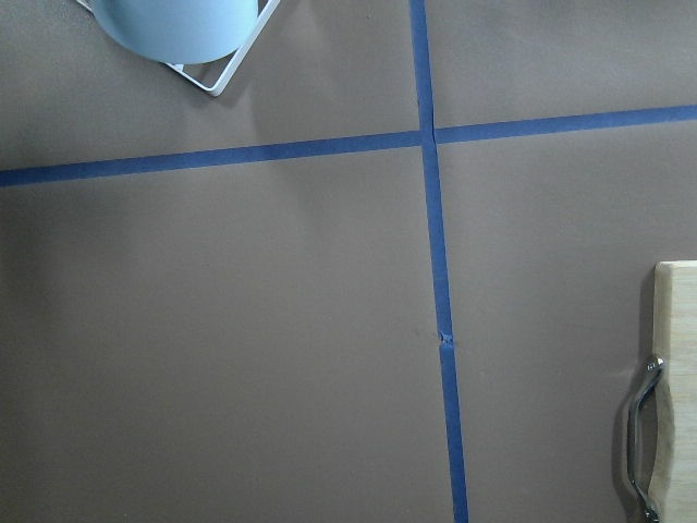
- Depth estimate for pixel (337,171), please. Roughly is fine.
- approx. 326 mm
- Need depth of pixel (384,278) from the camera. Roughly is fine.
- approx. 333 mm
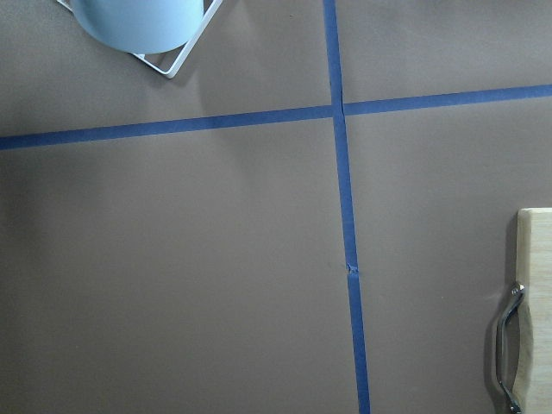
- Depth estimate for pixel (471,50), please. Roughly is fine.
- approx. 328 mm
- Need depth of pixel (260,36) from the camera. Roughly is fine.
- approx. 321 mm
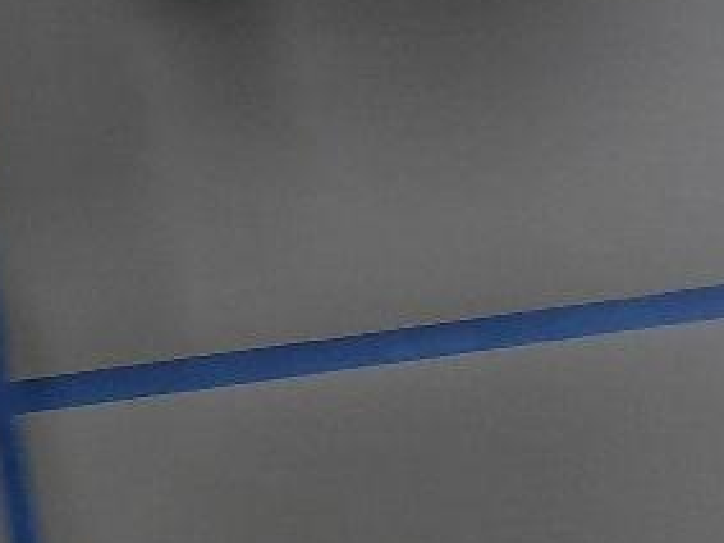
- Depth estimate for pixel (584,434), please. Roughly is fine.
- approx. 360 mm
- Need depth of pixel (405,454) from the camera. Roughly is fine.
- approx. 354 mm
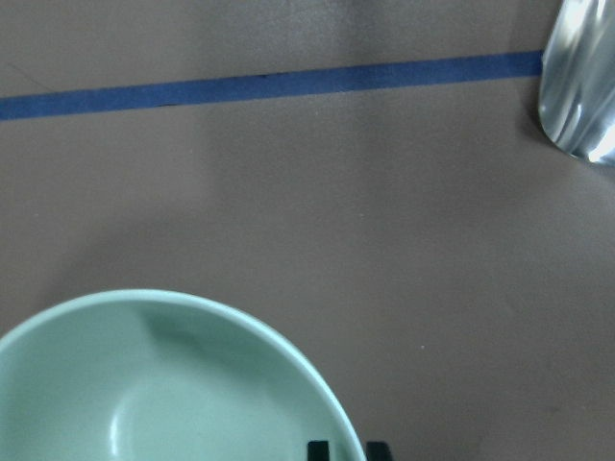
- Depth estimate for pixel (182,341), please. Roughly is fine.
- approx. 181 mm
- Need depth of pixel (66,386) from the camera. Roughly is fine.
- approx. 175 mm
